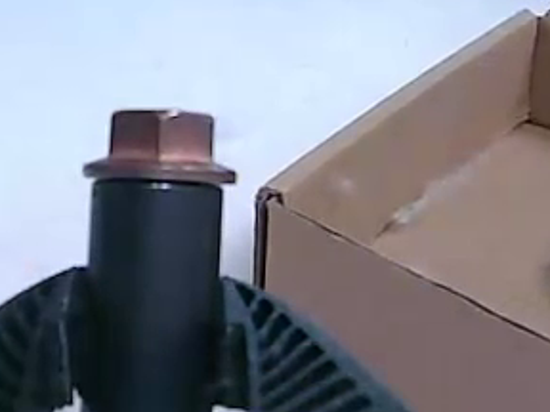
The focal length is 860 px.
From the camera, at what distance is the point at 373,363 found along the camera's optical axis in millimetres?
203

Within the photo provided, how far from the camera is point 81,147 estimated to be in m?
0.313

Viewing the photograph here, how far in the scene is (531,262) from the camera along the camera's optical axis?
0.251m

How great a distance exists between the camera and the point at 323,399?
0.104 m

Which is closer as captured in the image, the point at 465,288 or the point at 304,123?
the point at 465,288

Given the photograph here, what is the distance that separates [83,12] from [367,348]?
293 millimetres

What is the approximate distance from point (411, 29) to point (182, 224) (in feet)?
1.014

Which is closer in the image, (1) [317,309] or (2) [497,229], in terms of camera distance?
(1) [317,309]

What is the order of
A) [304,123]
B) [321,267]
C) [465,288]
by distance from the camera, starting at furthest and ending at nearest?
[304,123] → [465,288] → [321,267]

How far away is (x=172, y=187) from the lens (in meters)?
0.119

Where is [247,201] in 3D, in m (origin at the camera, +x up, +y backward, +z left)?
(0.002, -0.282, 0.009)

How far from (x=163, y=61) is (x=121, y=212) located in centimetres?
27.0

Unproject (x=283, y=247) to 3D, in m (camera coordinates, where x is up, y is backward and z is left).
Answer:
(-0.010, -0.206, -0.002)

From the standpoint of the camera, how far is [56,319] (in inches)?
4.48

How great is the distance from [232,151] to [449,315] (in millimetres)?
146

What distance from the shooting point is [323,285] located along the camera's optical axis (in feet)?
0.665

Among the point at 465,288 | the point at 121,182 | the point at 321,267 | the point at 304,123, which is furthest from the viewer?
the point at 304,123

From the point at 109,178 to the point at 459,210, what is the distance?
172mm

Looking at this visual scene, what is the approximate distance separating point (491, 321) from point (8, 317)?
0.320ft

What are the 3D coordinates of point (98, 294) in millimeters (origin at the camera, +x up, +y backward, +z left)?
(-13, -121, 25)

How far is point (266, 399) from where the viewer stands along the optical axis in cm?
10.3

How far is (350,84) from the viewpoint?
0.358 metres

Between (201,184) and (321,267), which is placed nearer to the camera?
(201,184)
